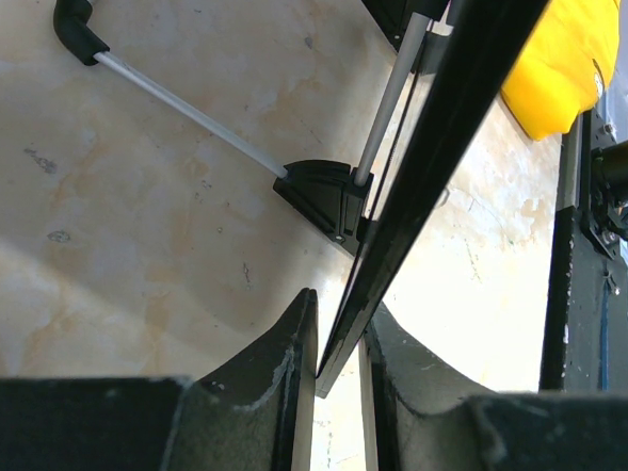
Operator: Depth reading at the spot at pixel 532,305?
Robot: 33.5 cm.
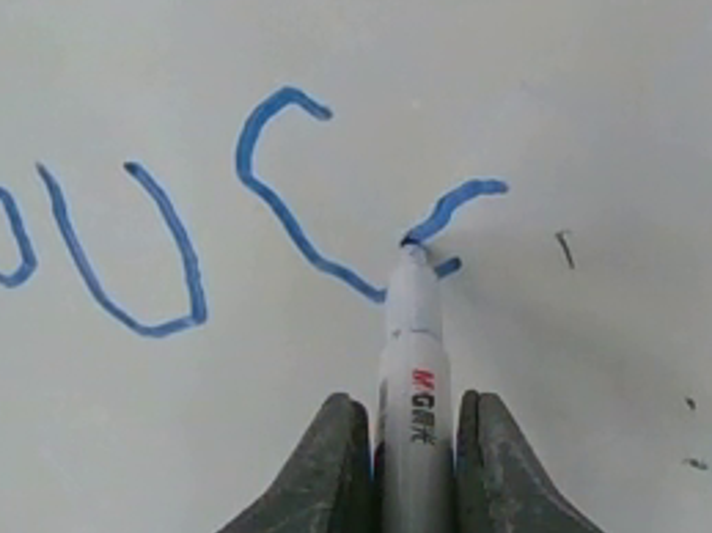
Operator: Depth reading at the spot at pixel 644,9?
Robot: 15.9 cm.
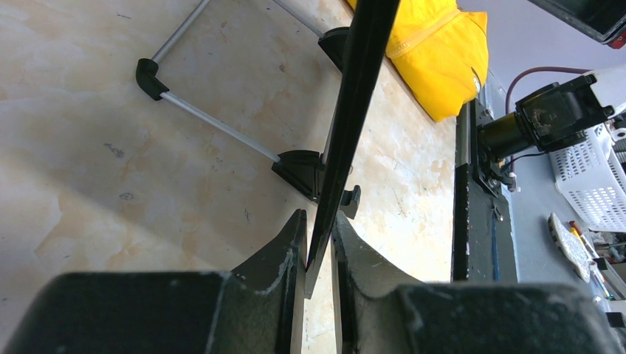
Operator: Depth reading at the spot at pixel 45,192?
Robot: 14.1 cm.
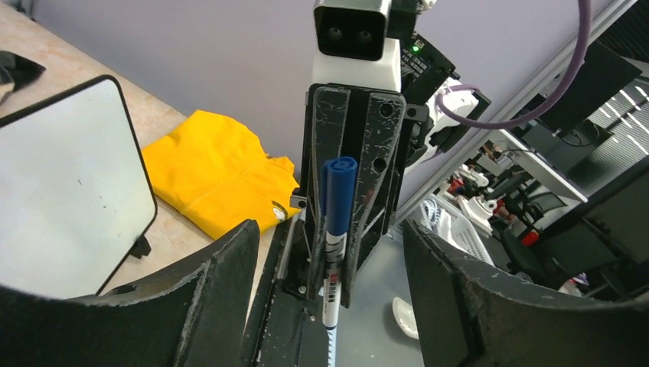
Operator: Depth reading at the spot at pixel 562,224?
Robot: 388.2 cm.
